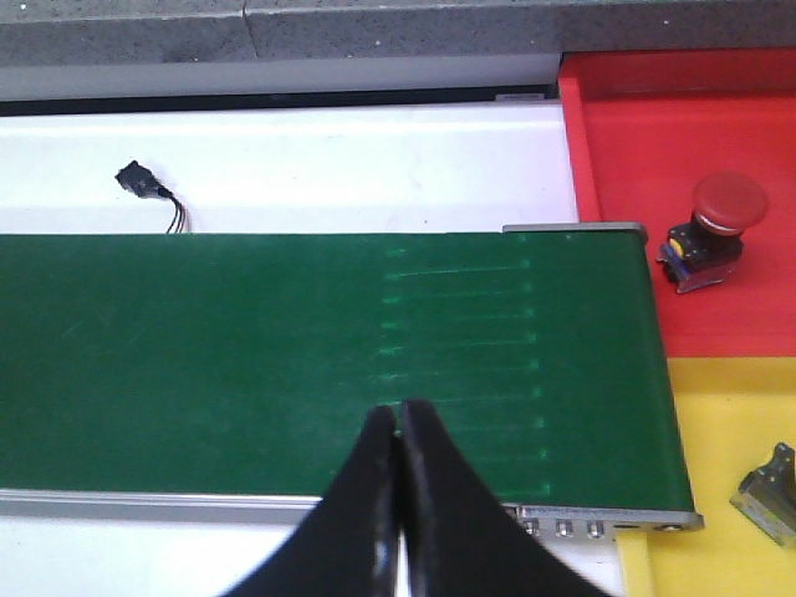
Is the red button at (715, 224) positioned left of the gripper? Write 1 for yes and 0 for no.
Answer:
0
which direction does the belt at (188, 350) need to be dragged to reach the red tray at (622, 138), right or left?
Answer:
Right
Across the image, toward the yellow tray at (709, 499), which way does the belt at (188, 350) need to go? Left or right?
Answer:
Right
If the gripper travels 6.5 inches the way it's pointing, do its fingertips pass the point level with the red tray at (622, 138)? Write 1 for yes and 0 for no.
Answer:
0
